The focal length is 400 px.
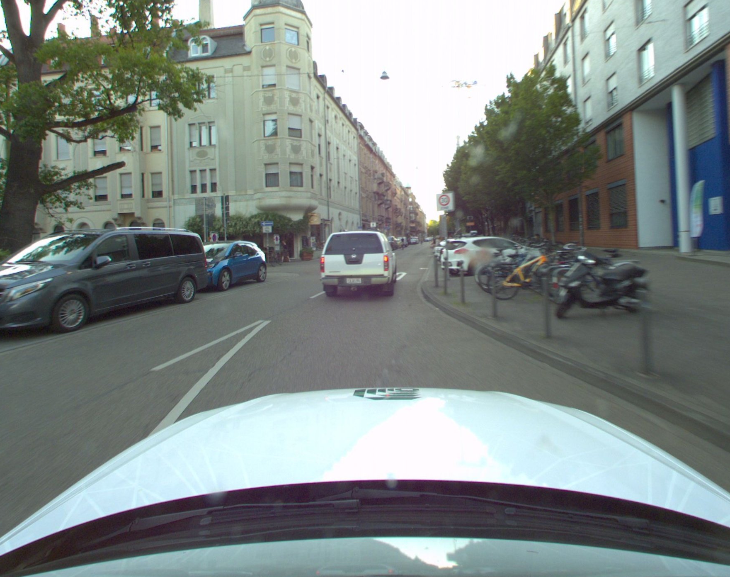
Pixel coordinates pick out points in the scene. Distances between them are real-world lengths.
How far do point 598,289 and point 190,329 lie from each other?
7042mm

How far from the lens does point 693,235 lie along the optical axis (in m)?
13.7

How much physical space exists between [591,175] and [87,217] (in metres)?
36.6

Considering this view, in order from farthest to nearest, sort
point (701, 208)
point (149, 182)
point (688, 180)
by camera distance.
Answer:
point (149, 182) > point (688, 180) > point (701, 208)

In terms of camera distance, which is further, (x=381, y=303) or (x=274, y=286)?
(x=274, y=286)

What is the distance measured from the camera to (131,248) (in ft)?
28.8

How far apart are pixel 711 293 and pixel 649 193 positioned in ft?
46.9

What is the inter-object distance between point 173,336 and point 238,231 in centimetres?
2380

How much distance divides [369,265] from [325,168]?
1138 inches

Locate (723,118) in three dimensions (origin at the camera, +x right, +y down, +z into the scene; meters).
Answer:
(12.63, -5.90, 13.05)

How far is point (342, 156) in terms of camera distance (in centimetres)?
4303

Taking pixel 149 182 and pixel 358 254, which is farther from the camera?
pixel 149 182

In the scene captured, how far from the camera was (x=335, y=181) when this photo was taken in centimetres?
3997

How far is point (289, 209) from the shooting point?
29407 mm

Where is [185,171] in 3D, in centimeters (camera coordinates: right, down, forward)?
(-1395, -902, 3084)

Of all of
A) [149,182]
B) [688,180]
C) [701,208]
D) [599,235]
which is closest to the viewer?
[701,208]

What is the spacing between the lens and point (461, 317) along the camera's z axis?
24.4 ft

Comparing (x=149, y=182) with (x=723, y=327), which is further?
(x=149, y=182)

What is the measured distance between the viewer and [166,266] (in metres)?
9.67

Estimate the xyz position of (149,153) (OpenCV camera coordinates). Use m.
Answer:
(-16.98, -10.56, 31.25)

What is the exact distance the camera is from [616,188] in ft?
69.2

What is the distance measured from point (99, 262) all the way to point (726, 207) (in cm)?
1876

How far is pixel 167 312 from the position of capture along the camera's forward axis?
920cm
